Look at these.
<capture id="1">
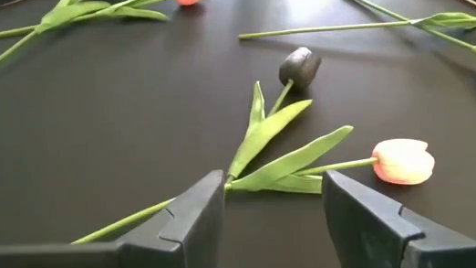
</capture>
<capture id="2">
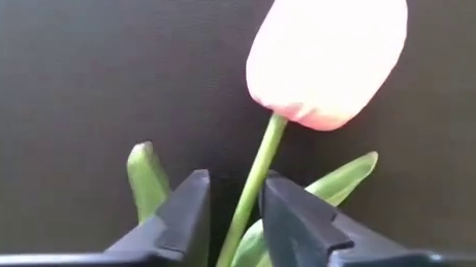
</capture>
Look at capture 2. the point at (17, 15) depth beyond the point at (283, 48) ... 2.3 centimetres
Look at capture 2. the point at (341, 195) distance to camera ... 10.7 centimetres
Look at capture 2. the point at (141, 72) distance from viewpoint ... 11.5 centimetres
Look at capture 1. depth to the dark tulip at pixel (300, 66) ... 27.9 centimetres
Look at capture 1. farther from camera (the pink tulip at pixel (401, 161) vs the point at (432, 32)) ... the point at (432, 32)
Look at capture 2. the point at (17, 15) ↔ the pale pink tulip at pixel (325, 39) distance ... 11.0 centimetres
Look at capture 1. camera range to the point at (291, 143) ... 26.6 centimetres
